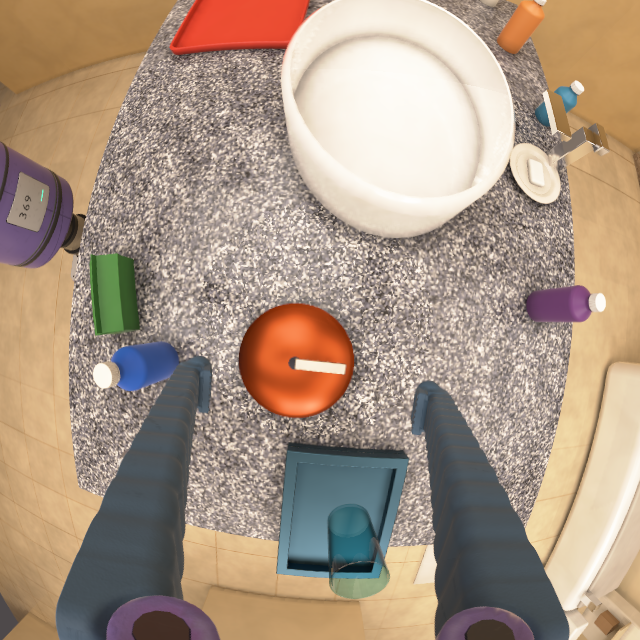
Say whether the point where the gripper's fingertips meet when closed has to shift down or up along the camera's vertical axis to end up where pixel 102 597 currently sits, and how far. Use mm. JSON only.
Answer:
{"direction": "up", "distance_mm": 21}

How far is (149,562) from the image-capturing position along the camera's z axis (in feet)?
0.152

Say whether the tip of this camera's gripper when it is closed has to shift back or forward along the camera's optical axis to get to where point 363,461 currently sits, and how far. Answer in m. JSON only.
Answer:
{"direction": "forward", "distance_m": 0.178}

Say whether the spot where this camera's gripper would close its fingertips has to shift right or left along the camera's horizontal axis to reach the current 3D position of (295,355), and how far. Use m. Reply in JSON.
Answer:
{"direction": "left", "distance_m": 0.030}

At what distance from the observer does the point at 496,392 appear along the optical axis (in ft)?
1.689

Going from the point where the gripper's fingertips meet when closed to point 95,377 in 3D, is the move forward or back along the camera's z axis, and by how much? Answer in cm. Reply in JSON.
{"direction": "forward", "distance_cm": 3.0}

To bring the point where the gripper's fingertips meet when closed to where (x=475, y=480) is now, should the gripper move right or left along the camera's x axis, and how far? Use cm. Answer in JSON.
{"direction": "right", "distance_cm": 6.6}

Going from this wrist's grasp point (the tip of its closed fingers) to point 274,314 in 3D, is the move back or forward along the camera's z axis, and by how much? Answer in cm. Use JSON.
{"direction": "forward", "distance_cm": 18.5}

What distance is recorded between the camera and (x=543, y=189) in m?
0.512

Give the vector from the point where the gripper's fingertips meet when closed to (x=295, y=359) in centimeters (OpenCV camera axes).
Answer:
(-2.9, -1.3, 16.9)

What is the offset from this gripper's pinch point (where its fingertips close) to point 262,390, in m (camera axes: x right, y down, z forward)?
(-0.081, 0.038, 0.182)

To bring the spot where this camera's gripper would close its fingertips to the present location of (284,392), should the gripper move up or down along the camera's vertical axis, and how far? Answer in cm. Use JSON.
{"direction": "down", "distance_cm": 3.9}

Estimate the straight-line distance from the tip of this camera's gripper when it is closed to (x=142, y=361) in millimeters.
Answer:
250

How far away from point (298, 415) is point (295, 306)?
0.555 ft

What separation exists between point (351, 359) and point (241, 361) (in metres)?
0.169

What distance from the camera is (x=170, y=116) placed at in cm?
50.4

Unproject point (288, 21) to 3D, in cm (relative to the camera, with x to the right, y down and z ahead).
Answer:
(-7.2, -68.4, 50.4)

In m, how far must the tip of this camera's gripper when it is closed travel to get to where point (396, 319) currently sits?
0.263

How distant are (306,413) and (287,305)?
0.555 feet

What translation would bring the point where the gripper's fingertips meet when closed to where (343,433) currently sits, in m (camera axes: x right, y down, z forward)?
(0.046, 0.119, 0.215)
